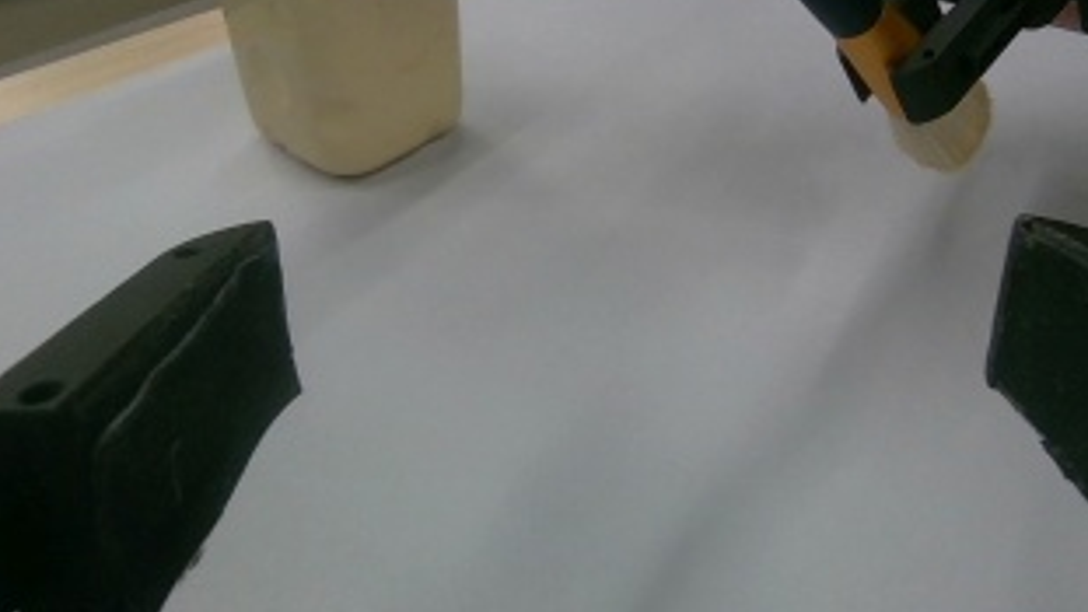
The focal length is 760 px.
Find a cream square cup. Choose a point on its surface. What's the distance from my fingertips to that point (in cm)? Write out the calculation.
Where the fingertips would meet: pixel (628, 250), depth ~ 11.4 cm
Cream square cup: pixel (337, 1), depth ~ 28.6 cm
Ahead = object depth - fingertip depth = 28.6 - 11.4 = 17.2 cm
Right of the fingertips ~ -9.5 cm
Down from the fingertips ~ -8.3 cm
Straight-line distance = sqrt(ahead**2 + right**2 + down**2) = sqrt(17.2**2 + (-9.5)**2 + (-8.3)**2) = 21.3 cm
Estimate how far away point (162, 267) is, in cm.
7.9
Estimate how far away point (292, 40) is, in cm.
29.5
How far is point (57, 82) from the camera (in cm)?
45.0
